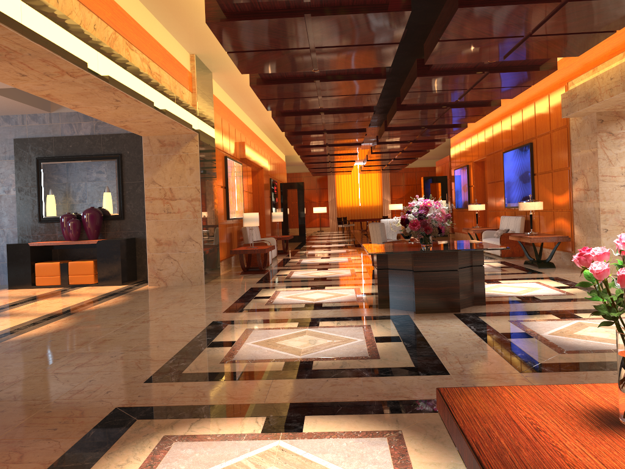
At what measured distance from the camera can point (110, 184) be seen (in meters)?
10.9

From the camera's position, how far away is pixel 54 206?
36.0 feet

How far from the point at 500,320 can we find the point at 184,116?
230 inches

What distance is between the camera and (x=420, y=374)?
4.02m

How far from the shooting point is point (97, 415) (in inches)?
135

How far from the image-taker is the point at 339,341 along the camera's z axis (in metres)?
5.12

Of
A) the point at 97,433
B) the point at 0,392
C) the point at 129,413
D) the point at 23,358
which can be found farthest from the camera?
the point at 23,358

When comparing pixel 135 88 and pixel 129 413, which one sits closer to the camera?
pixel 129 413

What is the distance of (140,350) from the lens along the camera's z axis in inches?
200

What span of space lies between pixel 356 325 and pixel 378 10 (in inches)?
131

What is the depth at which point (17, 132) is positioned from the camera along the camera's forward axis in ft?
36.3

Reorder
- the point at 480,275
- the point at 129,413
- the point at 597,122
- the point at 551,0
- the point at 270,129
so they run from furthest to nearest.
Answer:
the point at 270,129 > the point at 597,122 > the point at 480,275 > the point at 551,0 > the point at 129,413

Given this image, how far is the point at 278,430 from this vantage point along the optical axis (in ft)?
10.1

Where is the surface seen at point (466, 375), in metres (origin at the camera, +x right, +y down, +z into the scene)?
(1.12, 1.19, 3.94)

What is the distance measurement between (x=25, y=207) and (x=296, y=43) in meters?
7.46

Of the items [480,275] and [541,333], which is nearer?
[541,333]

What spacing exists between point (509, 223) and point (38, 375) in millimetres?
11091

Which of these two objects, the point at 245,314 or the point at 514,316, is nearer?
the point at 514,316

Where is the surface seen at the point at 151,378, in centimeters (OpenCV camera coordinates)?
(-125, 128, 418)

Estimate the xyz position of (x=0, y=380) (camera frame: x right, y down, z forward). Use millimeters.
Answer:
(-2474, 1330, 4287)

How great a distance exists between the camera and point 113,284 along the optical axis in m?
10.1

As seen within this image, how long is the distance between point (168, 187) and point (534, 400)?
28.5 ft

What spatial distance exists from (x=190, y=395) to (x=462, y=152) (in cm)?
1640
